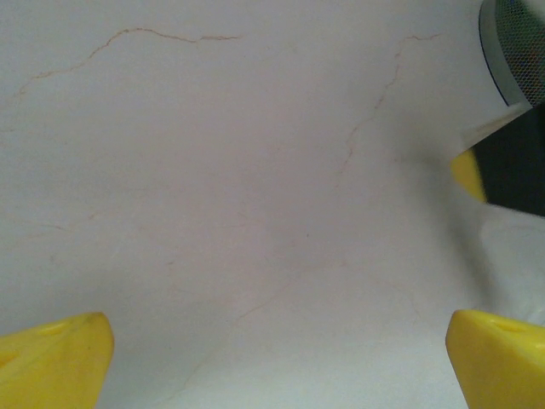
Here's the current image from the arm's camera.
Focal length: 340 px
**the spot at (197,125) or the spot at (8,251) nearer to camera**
the spot at (8,251)

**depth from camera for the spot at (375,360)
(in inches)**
8.1 in

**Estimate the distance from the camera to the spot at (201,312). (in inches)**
6.5 in

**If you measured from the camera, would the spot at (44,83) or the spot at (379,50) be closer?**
the spot at (44,83)

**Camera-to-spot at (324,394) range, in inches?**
7.3 in

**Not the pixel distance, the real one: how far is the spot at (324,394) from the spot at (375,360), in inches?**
1.6 in

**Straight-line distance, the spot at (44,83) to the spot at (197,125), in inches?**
2.9 in

